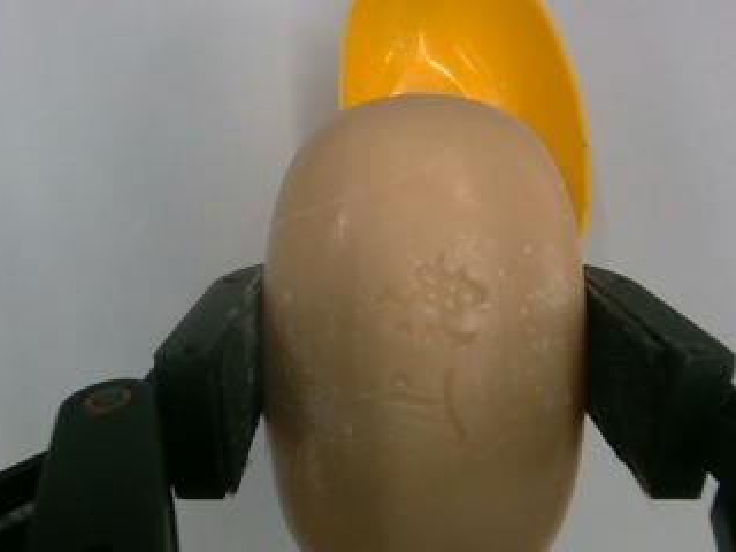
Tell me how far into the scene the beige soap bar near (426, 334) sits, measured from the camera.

Estimated at 69 millimetres.

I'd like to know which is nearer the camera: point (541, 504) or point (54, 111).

Should be point (541, 504).

